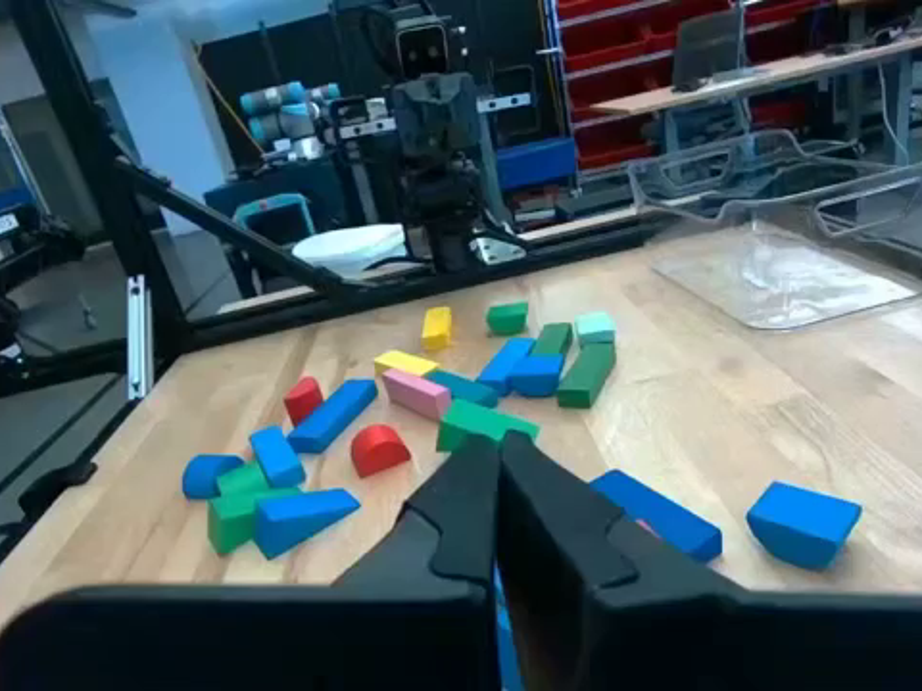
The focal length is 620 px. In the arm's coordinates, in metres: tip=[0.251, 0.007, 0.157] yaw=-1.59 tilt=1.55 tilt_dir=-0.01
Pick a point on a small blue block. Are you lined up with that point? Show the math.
Small blue block: pixel (801, 521)
Spot straight below the gripper: below the picture
Gap right in the picture: about 0.114 m
Gap up in the picture: about 0.134 m
Picture right, in the arm's axes = (cos(yaw), sin(yaw)) = (cos(-1.59), sin(-1.59)) = (-0.019, -1.000)
Picture up, in the arm's axes = (-sin(yaw), cos(yaw)) = (1.000, -0.019)
Move = gap right * picture right + gap up * picture up = 0.114 * (-0.019, -1.000) + 0.134 * (1.000, -0.019) = (0.132, -0.117) m
Target = tip + move = (0.251, 0.007) + (0.132, -0.117) = (0.383, -0.110) m
Distance to move = sqrt(0.132^2 + (-0.117)^2) = 0.176 m
Lined up (within 0.02 m)? 0.176 >= 0.02, so no
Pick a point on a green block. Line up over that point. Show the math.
Green block: pixel (582, 382)
Spot straight below the gripper: below the picture
Gap right in the picture: about 0.053 m
Gap up in the picture: about 0.311 m
Picture right, in the arm's axes = (cos(yaw), sin(yaw)) = (cos(-1.59), sin(-1.59)) = (-0.019, -1.000)
Picture up, in the arm's axes = (-sin(yaw), cos(yaw)) = (1.000, -0.019)
Move = gap right * picture right + gap up * picture up = 0.053 * (-0.019, -1.000) + 0.311 * (1.000, -0.019) = (0.310, -0.059) m
Target = tip + move = (0.251, 0.007) + (0.310, -0.059) = (0.561, -0.052) m
Distance to move = sqrt(0.310^2 + (-0.059)^2) = 0.316 m
Lined up before moving (within 0.02 m)? 0.316 >= 0.02, so no
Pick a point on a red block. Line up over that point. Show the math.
Red block: pixel (379, 450)
Spot straight below the gripper: below the picture
Gap right in the picture: about -0.093 m
Gap up in the picture: about 0.273 m
Picture right, in the arm's axes = (cos(yaw), sin(yaw)) = (cos(-1.59), sin(-1.59)) = (-0.019, -1.000)
Picture up, in the arm's axes = (-sin(yaw), cos(yaw)) = (1.000, -0.019)
Move = gap right * picture right + gap up * picture up = -0.093 * (-0.019, -1.000) + 0.273 * (1.000, -0.019) = (0.275, 0.088) m
Target = tip + move = (0.251, 0.007) + (0.275, 0.088) = (0.526, 0.095) m
Distance to move = sqrt(0.275^2 + 0.088^2) = 0.289 m
Lined up before moving (within 0.02 m)? 0.289 >= 0.02, so no
